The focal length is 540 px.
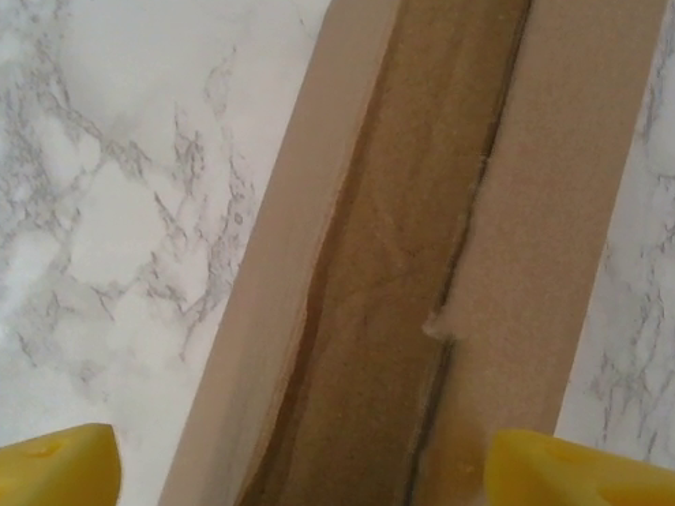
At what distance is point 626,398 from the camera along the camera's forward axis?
297 millimetres

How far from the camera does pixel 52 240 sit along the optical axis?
0.241 meters

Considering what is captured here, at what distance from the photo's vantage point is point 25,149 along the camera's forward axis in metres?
0.241

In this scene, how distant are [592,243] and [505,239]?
0.062 feet

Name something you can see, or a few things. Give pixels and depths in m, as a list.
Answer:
- box (411, 255): 0.103 m

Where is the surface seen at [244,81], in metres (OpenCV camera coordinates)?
(-0.047, -0.086, 0.265)

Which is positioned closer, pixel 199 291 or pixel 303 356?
pixel 303 356

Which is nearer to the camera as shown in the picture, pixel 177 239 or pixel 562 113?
pixel 562 113

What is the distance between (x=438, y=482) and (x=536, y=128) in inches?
2.81

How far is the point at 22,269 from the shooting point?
0.778 ft

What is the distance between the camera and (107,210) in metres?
0.247

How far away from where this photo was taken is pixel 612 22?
0.115 m

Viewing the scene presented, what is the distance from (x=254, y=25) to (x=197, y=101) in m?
0.050

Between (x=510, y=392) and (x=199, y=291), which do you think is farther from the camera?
(x=199, y=291)

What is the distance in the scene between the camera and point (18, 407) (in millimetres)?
233

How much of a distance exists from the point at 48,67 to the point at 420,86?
0.707ft

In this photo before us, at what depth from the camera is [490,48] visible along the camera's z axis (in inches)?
4.28

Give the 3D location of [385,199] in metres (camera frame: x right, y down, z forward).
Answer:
(0.009, -0.010, 0.103)
